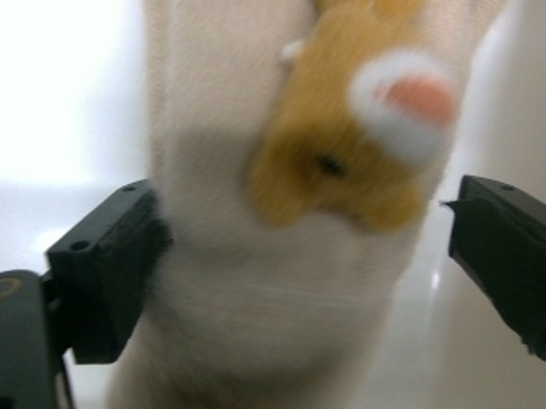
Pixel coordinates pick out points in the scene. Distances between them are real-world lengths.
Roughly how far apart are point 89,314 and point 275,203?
41 mm

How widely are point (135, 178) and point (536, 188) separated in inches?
5.84

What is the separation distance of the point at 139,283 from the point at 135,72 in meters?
0.07

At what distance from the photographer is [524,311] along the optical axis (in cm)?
7.8

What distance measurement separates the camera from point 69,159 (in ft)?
0.38

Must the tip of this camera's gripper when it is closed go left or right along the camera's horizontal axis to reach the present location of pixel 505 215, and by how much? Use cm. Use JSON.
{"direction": "right", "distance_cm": 3.9}

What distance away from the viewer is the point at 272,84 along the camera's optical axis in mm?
71

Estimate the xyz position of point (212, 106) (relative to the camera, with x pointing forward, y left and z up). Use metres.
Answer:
(0.073, 0.012, 0.019)

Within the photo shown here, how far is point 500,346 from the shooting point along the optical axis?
153 millimetres

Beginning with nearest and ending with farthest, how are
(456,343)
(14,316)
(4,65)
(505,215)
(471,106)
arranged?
1. (14,316)
2. (505,215)
3. (4,65)
4. (471,106)
5. (456,343)

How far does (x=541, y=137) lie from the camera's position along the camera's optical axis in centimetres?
13.5

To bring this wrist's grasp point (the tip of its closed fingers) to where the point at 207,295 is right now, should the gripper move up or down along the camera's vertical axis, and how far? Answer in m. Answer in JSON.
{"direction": "down", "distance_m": 0.019}

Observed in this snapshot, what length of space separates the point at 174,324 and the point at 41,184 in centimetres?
6.7

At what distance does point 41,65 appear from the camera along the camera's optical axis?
0.363 feet

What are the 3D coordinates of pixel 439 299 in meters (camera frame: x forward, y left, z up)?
(0.146, -0.067, -0.038)

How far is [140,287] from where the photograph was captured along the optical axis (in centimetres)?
8.3

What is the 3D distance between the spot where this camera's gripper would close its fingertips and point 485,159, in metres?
0.07

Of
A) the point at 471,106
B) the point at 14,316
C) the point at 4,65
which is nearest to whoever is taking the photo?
the point at 14,316

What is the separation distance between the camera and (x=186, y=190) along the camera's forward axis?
7.9 cm

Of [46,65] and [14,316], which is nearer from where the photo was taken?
[14,316]

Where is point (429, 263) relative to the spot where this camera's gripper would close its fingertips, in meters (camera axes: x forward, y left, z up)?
(0.032, -0.047, -0.021)

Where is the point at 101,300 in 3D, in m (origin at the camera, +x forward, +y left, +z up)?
(0.069, 0.032, -0.018)

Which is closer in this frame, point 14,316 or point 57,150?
point 14,316

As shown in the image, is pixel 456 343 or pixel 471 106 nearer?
pixel 471 106

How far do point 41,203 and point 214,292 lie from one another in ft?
0.24

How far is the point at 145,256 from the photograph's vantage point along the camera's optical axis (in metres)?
0.08

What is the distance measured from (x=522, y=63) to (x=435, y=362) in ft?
0.40
